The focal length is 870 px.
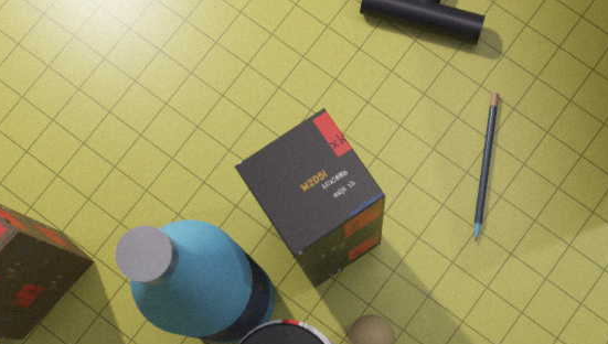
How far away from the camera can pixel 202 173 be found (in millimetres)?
784

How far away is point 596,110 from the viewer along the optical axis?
0.771 m

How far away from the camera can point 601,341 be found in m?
0.726

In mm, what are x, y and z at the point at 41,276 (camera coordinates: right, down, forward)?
(-206, 82, 696)

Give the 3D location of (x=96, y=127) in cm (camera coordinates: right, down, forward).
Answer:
(-18.7, -4.0, 80.1)

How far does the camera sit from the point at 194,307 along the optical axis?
21.29 inches

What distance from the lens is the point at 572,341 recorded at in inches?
28.65

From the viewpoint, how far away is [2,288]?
65.2 centimetres

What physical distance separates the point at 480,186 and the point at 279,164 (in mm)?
262

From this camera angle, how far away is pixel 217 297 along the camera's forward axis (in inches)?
21.64

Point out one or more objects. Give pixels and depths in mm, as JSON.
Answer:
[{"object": "box", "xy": [317, 196], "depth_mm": 552}, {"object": "pen", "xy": [486, 163], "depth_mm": 760}]

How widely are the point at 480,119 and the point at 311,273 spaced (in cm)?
22.9

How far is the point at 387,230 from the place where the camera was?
76.0 cm
